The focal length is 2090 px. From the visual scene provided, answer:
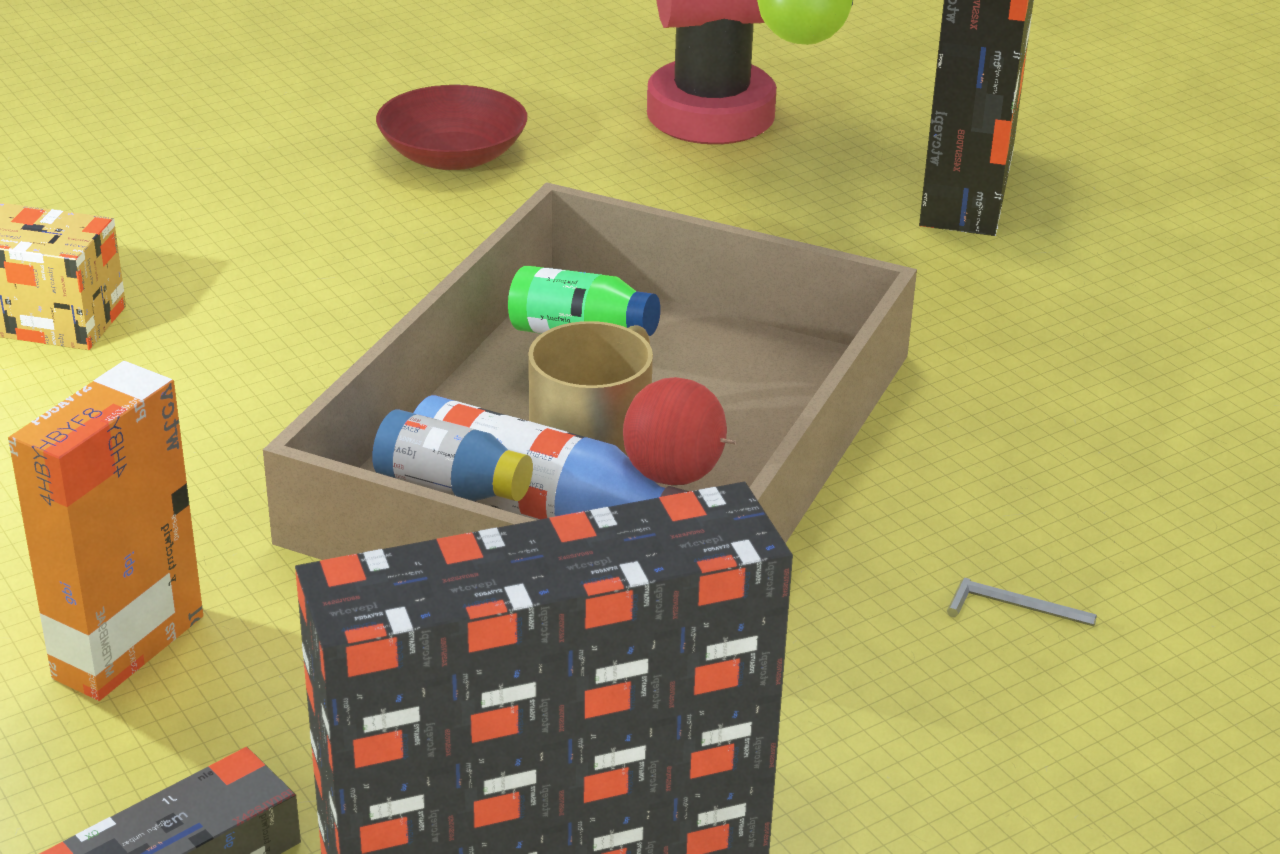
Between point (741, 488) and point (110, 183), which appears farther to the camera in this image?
point (110, 183)

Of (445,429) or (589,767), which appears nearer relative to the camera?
(589,767)

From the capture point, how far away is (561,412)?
1377mm

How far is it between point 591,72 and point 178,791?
1013 mm

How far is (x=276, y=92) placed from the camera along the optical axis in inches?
75.12

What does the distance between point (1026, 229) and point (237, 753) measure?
86.4cm

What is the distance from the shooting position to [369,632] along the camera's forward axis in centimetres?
85.0

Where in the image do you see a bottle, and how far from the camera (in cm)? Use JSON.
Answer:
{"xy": [577, 300], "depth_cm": 146.7}

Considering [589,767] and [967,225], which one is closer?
[589,767]

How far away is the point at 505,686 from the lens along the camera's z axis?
88.6cm

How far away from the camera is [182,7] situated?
206.2 cm

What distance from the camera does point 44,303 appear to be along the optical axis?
1527mm

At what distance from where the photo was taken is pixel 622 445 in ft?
4.577

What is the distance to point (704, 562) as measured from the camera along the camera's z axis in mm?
892

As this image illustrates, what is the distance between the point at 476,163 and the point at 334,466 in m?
0.532

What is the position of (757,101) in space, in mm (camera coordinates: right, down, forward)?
(103, -285, 1835)

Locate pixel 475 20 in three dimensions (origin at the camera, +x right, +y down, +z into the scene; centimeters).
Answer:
(-16.1, -39.8, 205.1)

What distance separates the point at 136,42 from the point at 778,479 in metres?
0.970
